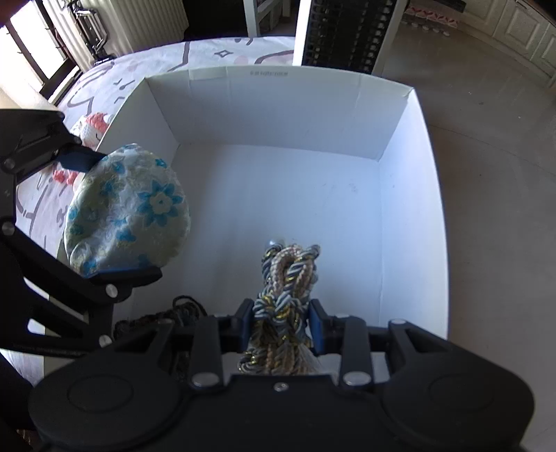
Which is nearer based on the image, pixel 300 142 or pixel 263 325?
pixel 263 325

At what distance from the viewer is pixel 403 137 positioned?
212 millimetres

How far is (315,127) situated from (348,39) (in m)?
0.103

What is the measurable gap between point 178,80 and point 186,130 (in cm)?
7.9

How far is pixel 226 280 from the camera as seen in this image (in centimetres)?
24.7

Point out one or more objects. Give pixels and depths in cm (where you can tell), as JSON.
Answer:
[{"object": "white box", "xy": [413, 194], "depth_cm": 18.7}, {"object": "braided cord", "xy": [288, 274]}]

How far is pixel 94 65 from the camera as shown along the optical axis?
44.5 cm

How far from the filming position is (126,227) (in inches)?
5.24

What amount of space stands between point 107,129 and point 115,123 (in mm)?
12

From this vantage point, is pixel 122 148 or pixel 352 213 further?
pixel 352 213

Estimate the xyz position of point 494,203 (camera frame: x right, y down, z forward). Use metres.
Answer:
(0.496, -0.088, 0.452)

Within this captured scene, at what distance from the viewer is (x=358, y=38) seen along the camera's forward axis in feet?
0.590

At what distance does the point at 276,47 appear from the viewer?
388mm

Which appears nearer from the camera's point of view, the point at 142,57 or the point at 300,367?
the point at 300,367

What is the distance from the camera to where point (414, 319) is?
0.524ft

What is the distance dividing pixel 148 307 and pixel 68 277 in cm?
16.7

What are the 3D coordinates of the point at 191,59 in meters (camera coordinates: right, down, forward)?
(-0.177, -0.350, 0.387)

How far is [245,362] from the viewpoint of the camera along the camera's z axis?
0.119 m
